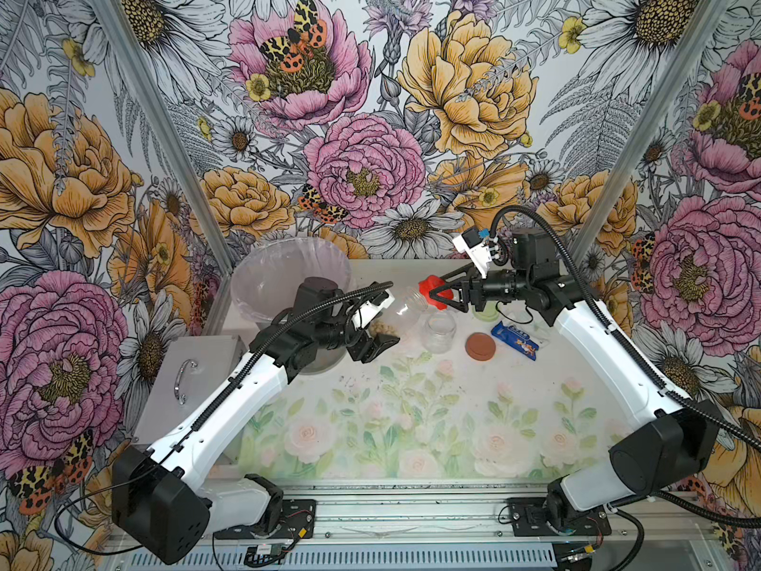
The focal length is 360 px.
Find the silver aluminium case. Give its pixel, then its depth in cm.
(187, 365), 77.7 cm
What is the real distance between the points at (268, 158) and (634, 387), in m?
0.963
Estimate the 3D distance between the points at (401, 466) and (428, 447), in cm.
7.6
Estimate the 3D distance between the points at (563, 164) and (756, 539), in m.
0.898
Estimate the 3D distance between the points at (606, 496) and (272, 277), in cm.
78.4
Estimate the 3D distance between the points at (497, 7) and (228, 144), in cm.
70.6
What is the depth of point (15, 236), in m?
0.549
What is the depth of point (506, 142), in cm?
95.6
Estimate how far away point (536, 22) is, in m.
0.762
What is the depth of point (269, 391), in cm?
51.4
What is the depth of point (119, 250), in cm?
76.4
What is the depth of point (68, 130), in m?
0.640
